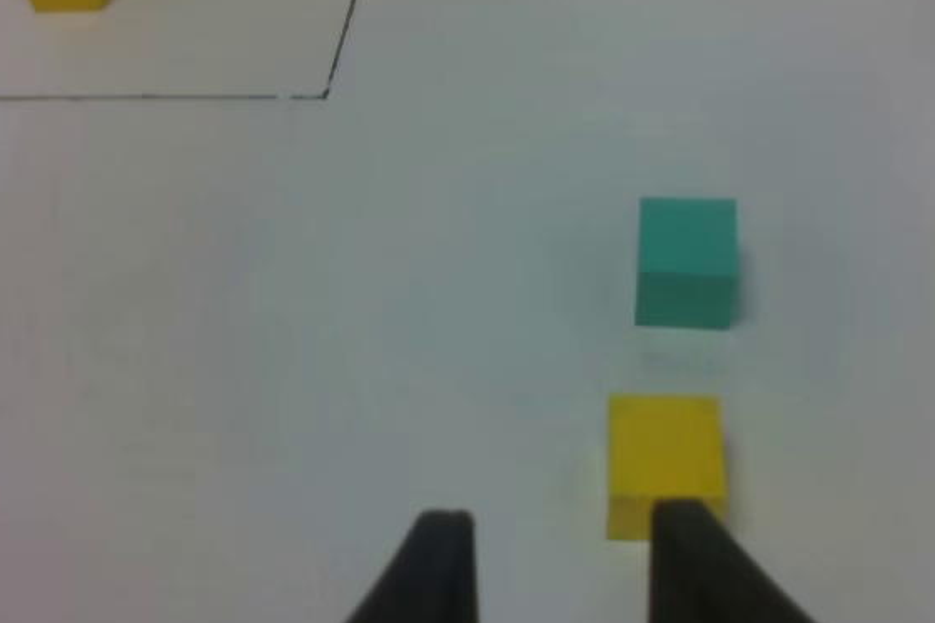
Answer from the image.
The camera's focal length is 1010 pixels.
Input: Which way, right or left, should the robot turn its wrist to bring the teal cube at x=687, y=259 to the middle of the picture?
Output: Right
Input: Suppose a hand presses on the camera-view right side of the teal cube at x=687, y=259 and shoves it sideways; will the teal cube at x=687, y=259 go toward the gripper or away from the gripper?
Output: Toward the gripper
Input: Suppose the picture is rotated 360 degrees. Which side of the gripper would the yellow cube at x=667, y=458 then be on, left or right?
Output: Right
